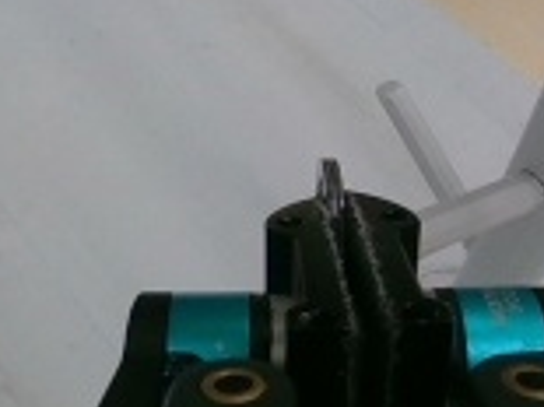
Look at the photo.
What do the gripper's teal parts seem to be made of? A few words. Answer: Anodised metal
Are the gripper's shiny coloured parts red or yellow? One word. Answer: Teal
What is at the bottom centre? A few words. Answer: Black gripper jaws
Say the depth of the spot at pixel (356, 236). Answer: 101mm
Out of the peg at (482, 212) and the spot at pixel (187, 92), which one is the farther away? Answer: the spot at pixel (187, 92)
